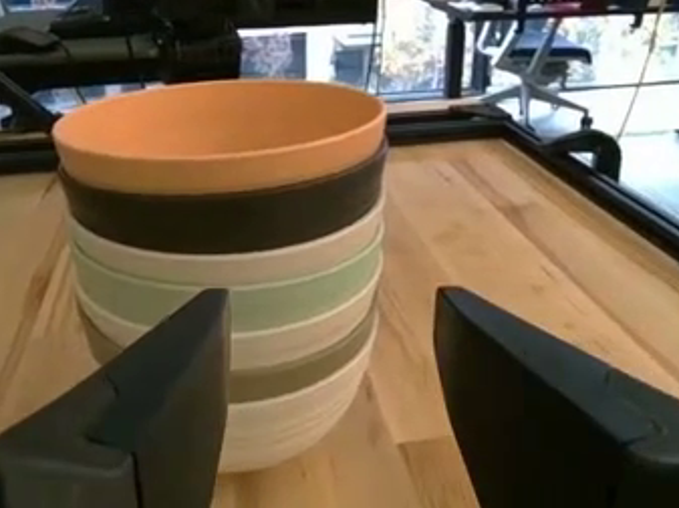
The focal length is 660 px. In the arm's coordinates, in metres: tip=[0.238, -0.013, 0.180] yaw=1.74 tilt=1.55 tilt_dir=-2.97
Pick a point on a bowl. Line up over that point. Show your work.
Bowl: at (210, 138)
Where the gripper would land: below the picture
Offset right in the picture ≈ -0.050 m
Offset up in the picture ≈ 0.256 m
Picture right, in the arm's axes = (cos(yaw), sin(yaw)) = (cos(1.74), sin(1.74)) = (-0.168, 0.986)
Picture up, in the arm's axes = (-sin(yaw), cos(yaw)) = (-0.986, -0.168)
Move = offset right * picture right + offset up * picture up = -0.050 * (-0.168, 0.986) + 0.256 * (-0.986, -0.168) = (-0.244, -0.092) m
Target = tip + move = (0.238, -0.013) + (-0.244, -0.092) = (-0.006, -0.105) m
Distance to move = sqrt((-0.244)^2 + (-0.092)^2) = 0.261 m
Lined up before the move (within 0.02 m)? 0.261 >= 0.02, so no
